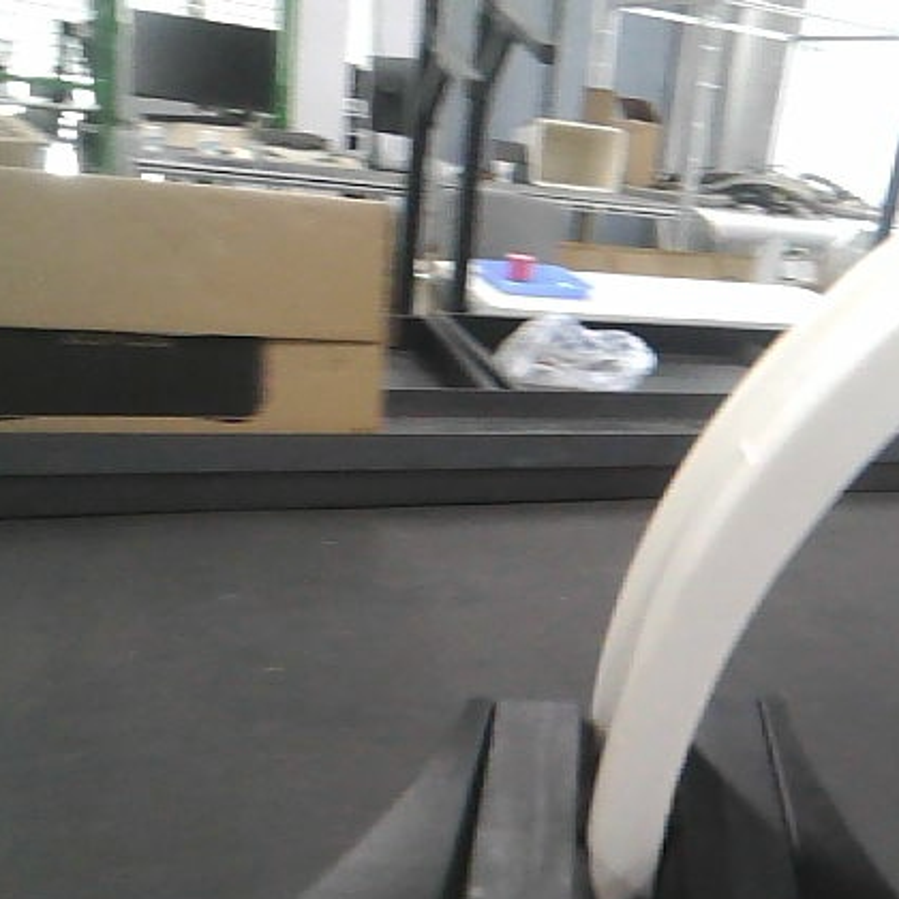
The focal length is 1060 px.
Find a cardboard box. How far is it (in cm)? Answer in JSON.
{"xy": [118, 305], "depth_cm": 82.8}
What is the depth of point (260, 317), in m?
0.87
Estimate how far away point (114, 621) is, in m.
0.77
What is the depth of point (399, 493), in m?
0.95
